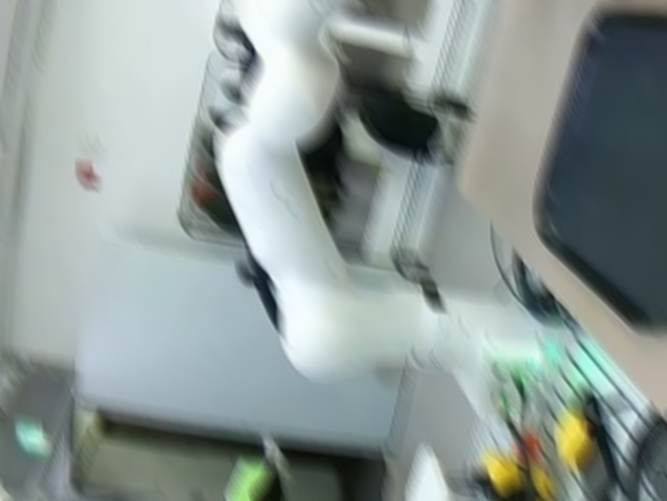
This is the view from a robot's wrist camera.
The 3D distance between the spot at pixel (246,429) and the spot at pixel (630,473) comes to 4.03 metres.
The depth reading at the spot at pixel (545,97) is 0.94 metres.
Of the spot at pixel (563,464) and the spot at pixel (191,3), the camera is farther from the spot at pixel (191,3).
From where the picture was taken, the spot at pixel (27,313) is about 4.88 metres away.
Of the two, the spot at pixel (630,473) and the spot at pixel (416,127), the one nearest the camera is the spot at pixel (630,473).
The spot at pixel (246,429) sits 4.67 metres from the camera.
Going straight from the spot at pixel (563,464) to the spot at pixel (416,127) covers 3.37 metres.
